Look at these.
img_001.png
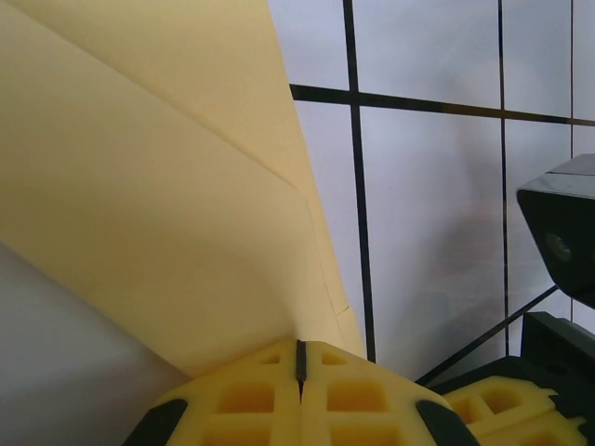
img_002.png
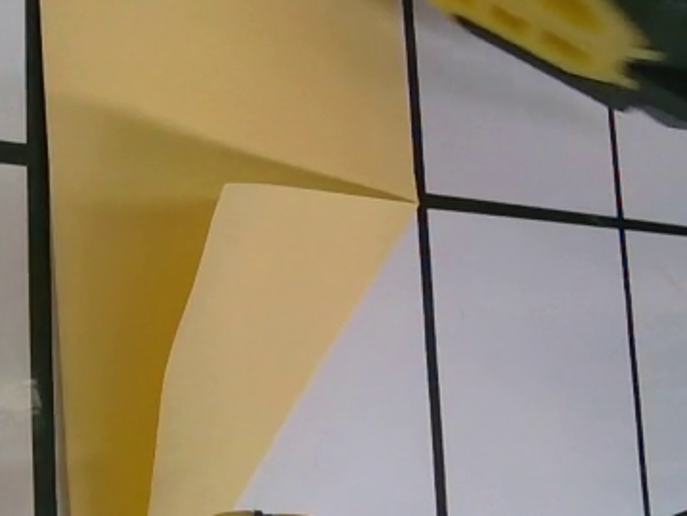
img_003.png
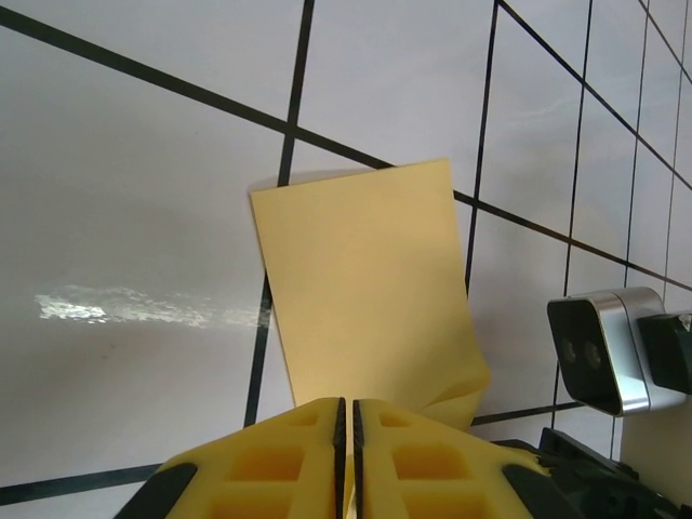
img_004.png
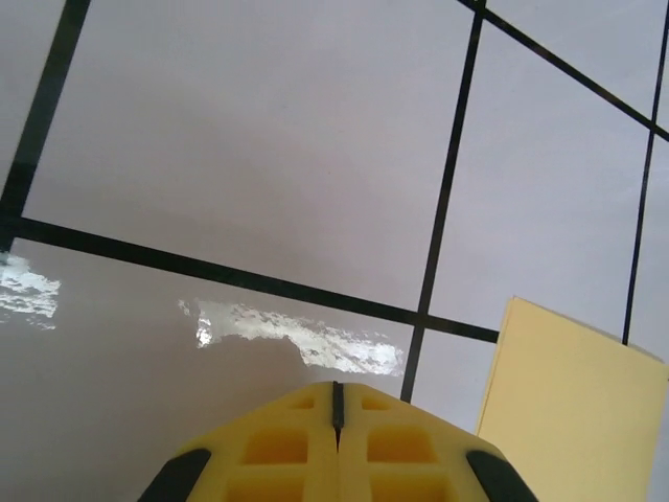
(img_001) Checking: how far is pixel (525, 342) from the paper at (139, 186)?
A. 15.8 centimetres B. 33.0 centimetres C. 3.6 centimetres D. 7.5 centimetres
A
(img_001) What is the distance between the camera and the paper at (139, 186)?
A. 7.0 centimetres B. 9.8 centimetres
A
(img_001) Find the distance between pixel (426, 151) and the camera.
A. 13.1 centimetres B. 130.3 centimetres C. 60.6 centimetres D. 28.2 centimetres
A
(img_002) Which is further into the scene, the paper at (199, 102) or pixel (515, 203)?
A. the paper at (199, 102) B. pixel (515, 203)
B
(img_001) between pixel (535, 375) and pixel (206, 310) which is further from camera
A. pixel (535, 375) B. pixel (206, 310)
A
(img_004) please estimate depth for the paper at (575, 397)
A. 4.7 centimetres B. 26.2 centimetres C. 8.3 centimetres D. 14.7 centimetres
D
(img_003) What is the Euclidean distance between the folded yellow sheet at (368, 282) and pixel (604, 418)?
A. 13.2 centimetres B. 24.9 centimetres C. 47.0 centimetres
B
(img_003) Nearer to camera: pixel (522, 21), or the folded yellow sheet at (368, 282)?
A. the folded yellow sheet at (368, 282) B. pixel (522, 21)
A
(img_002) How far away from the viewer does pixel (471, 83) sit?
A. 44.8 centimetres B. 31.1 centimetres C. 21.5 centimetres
C
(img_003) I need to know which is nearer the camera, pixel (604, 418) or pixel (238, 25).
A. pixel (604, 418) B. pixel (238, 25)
B
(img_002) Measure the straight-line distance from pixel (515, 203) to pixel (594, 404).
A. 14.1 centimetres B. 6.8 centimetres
B
